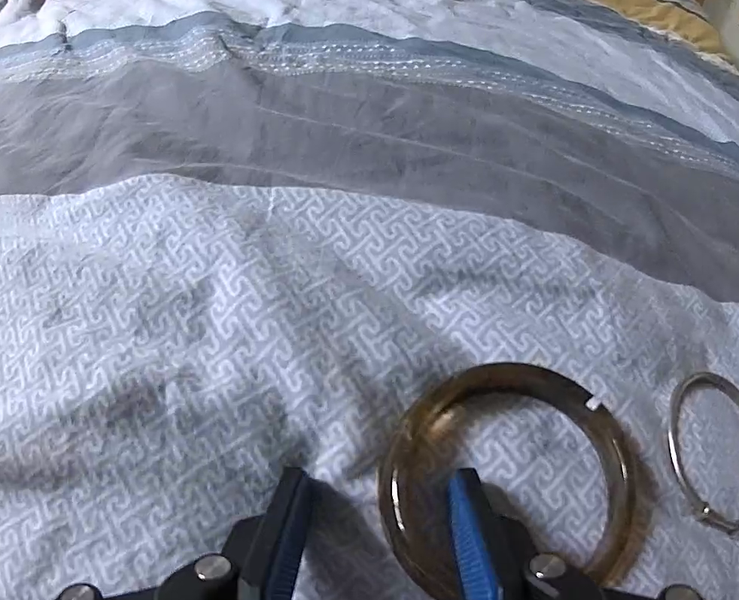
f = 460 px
Determine whether point (x=89, y=370) or point (x=713, y=305) is closer to the camera.
A) point (x=713, y=305)
B) point (x=89, y=370)
=> B
Compare the depth of point (x=737, y=312) and point (x=526, y=96); which is closer to the camera?
A) point (x=526, y=96)
B) point (x=737, y=312)
=> B
Point (x=595, y=441) — depth?
A) 8cm
B) 12cm
=> B
Now find how far point (x=110, y=541) is from point (x=595, y=441).
A) 14cm
B) 51cm
C) 7cm
D) 27cm
=> A
Can you tell if point (x=82, y=590) is more than 10cm away from the camera?
A) No
B) Yes
=> A
Please tell me the depth of point (x=110, y=541) as seen from the camera.
A) 56cm
B) 16cm
C) 9cm
D) 30cm
=> C
